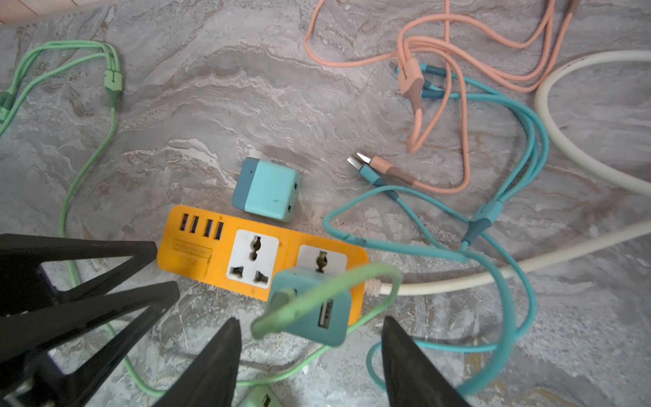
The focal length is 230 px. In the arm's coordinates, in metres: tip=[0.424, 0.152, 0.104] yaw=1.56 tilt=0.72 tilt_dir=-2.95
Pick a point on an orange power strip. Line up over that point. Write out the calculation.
Orange power strip: pixel (202, 236)
Where the gripper would land: (318, 322)
Gap right in the image ≈ -0.097 m
Gap up in the image ≈ 0.043 m
Image right, in the arm's axes = (cos(yaw), sin(yaw)) = (cos(1.56), sin(1.56)) = (0.011, 1.000)
Image up, in the arm's axes = (-sin(yaw), cos(yaw)) = (-1.000, 0.011)
Move = gap right × image right + gap up × image up = -0.097 × (0.011, 1.000) + 0.043 × (-1.000, 0.011) = (-0.044, -0.097) m
New position = tip + move = (0.424, 0.152) + (-0.044, -0.097) = (0.380, 0.055) m
Distance to move = √((-0.044)² + (-0.097)²) = 0.107 m
Lined up already (within 0.02 m)? 0.107 ≥ 0.02, so no
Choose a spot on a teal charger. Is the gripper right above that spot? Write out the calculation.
Teal charger: pixel (265, 192)
Where the gripper would land: (318, 322)
Gap right in the image ≈ -0.050 m
Gap up in the image ≈ 0.075 m
Image right, in the arm's axes = (cos(yaw), sin(yaw)) = (cos(1.56), sin(1.56)) = (0.011, 1.000)
Image up, in the arm's axes = (-sin(yaw), cos(yaw)) = (-1.000, 0.011)
Move = gap right × image right + gap up × image up = -0.050 × (0.011, 1.000) + 0.075 × (-1.000, 0.011) = (-0.076, -0.049) m
New position = tip + move = (0.424, 0.152) + (-0.076, -0.049) = (0.348, 0.103) m
Distance to move = √((-0.076)² + (-0.049)²) = 0.090 m
Lined up (within 0.02 m)? 0.090 ≥ 0.02, so no
